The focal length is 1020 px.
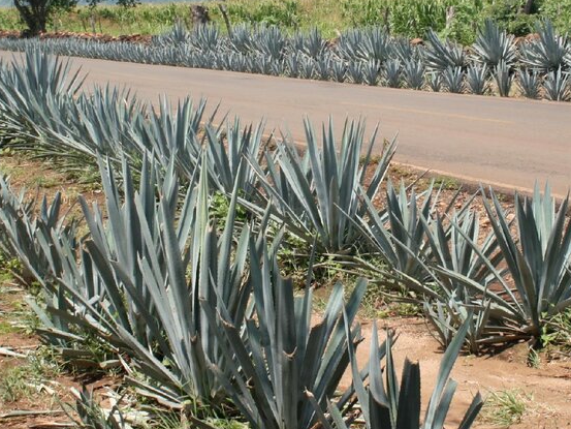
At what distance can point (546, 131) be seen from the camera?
40.4 feet

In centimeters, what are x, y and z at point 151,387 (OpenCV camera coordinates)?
(-55, 70, 432)

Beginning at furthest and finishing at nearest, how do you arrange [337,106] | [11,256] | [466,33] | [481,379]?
[466,33] > [337,106] > [11,256] > [481,379]

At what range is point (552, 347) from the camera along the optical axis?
4.92m

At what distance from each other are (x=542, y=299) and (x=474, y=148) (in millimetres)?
6208

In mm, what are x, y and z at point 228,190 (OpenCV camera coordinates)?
(-396, -170, 7234)

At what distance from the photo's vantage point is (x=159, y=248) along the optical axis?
474 centimetres

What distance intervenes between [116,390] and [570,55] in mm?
15580

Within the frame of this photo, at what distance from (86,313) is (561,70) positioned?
1484 cm

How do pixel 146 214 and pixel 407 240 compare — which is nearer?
pixel 146 214

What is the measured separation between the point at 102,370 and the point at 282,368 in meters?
1.79

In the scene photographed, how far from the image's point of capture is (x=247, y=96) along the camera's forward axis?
18.5 metres

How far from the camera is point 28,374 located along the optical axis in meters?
4.94

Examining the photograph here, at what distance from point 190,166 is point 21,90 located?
5098 mm

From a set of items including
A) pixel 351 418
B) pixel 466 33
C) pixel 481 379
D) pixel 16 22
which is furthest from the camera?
pixel 16 22

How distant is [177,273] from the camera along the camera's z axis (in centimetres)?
418

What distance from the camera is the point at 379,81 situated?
21.1 metres

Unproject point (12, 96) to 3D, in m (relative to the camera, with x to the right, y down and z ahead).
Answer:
(-3.23, -1.41, 12.33)

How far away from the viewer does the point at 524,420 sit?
4.00m

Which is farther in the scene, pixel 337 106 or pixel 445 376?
pixel 337 106

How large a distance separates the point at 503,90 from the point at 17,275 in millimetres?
13271

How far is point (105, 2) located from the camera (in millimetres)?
54566

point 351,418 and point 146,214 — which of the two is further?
point 146,214
